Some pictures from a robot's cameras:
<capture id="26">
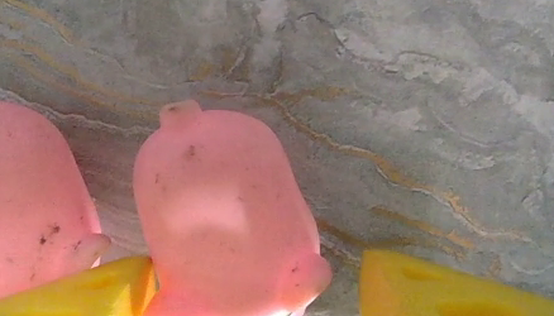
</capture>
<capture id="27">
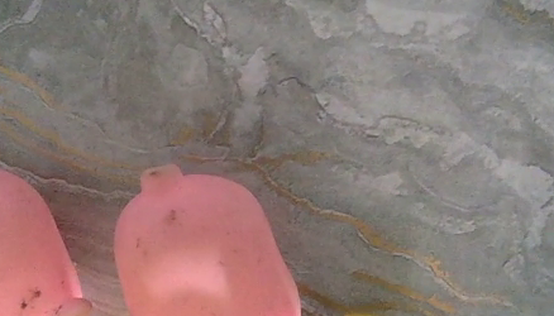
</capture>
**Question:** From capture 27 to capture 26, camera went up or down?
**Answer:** down

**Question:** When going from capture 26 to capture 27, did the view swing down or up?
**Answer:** up

